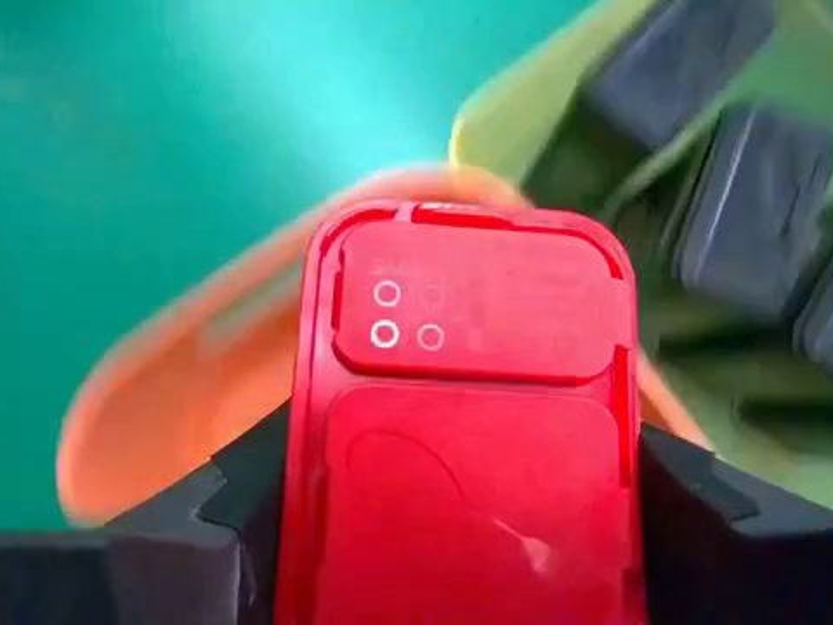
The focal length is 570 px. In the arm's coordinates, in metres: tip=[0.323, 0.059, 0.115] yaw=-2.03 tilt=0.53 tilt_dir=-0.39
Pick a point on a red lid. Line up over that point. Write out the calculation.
Red lid: pixel (472, 433)
Spot straight below the gripper: (443, 410)
Offset right in the picture ~ 0.002 m
Offset up in the picture ~ -0.004 m
Picture right, in the arm's axes = (cos(yaw), sin(yaw)) = (cos(-2.03), sin(-2.03)) = (-0.443, -0.896)
Picture up, in the arm's axes = (-sin(yaw), cos(yaw)) = (0.896, -0.443)
Move = offset right * picture right + offset up * picture up = 0.002 * (-0.443, -0.896) + (-0.004) * (0.896, -0.443) = (-0.004, 0.000) m
New position = tip + move = (0.323, 0.059) + (-0.004, 0.000) = (0.319, 0.059) m
Distance to move = sqrt((-0.004)**2 + 0.000**2) = 0.004 m
Lined up to begin with (within 0.02 m)? 0.004 < 0.02, so yes
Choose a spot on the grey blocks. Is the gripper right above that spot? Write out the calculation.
Grey blocks: pixel (757, 198)
Spot straight below the gripper: (443, 410)
Offset right in the picture ~ 0.086 m
Offset up in the picture ~ 0.055 m
Picture right, in the arm's axes = (cos(yaw), sin(yaw)) = (cos(-2.03), sin(-2.03)) = (-0.443, -0.896)
Picture up, in the arm's axes = (-sin(yaw), cos(yaw)) = (0.896, -0.443)
Move = offset right * picture right + offset up * picture up = 0.086 * (-0.443, -0.896) + 0.055 * (0.896, -0.443) = (0.011, -0.101) m
New position = tip + move = (0.323, 0.059) + (0.011, -0.101) = (0.334, -0.042) m
Distance to move = sqrt(0.011**2 + (-0.101)**2) = 0.102 m
Lined up (within 0.02 m)? 0.102 >= 0.02, so no
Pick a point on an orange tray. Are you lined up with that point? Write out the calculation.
Orange tray: pixel (174, 417)
Spot straight below the gripper: (443, 410)
Offset right in the picture ~ -0.091 m
Offset up in the picture ~ -0.004 m
Picture right, in the arm's axes = (cos(yaw), sin(yaw)) = (cos(-2.03), sin(-2.03)) = (-0.443, -0.896)
Picture up, in the arm's axes = (-sin(yaw), cos(yaw)) = (0.896, -0.443)
Move = offset right * picture right + offset up * picture up = -0.091 * (-0.443, -0.896) + (-0.004) * (0.896, -0.443) = (0.037, 0.083) m
New position = tip + move = (0.323, 0.059) + (0.037, 0.083) = (0.360, 0.142) m
Distance to move = sqrt(0.037**2 + 0.083**2) = 0.091 m
Lined up (within 0.02 m)? 0.091 >= 0.02, so no
